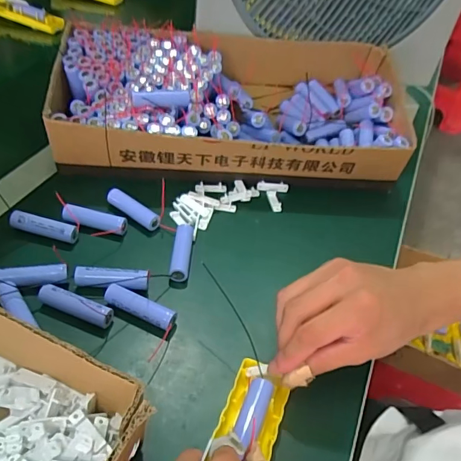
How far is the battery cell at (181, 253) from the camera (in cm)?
44.3
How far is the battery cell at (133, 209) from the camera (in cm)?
47.5
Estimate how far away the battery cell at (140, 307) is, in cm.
39.0
